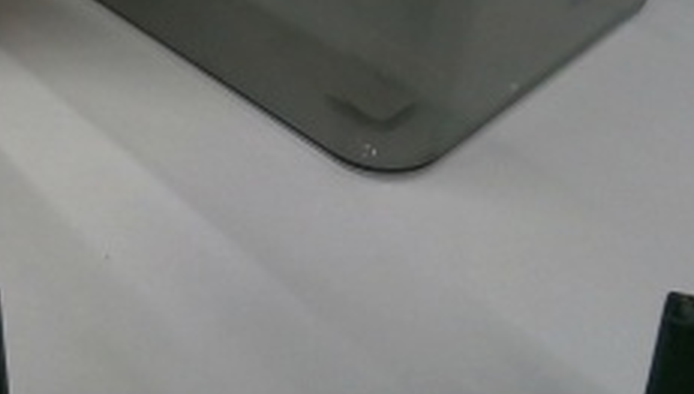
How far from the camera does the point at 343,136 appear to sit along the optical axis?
19.4 cm

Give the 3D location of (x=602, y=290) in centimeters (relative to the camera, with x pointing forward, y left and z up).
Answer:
(16.5, -6.1, -2.3)

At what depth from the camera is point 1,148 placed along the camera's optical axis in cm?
18.1

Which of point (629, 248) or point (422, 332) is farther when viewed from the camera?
point (629, 248)

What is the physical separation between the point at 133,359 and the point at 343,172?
0.079m

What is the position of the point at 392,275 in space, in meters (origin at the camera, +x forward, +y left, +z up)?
(0.162, -0.011, -0.019)

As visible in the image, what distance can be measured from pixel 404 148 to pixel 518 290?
5.4 centimetres

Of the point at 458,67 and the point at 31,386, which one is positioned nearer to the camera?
the point at 31,386

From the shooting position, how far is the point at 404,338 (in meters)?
0.149

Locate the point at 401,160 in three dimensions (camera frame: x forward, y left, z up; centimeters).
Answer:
(19.0, -1.5, 1.0)

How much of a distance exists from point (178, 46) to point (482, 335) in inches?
5.44

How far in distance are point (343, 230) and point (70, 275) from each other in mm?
70

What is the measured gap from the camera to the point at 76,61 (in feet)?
0.700

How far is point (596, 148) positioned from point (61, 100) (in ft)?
0.531

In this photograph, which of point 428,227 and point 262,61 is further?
point 262,61

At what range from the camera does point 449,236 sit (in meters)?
0.173

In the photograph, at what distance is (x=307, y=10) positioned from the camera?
0.800 ft

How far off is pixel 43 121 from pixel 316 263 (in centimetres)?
9.7

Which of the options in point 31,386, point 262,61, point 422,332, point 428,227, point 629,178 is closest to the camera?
point 31,386

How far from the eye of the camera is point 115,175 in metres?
0.177

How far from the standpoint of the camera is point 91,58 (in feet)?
0.705

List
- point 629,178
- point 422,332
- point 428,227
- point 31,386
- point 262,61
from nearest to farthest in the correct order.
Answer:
point 31,386
point 422,332
point 428,227
point 629,178
point 262,61

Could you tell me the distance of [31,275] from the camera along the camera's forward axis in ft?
0.493
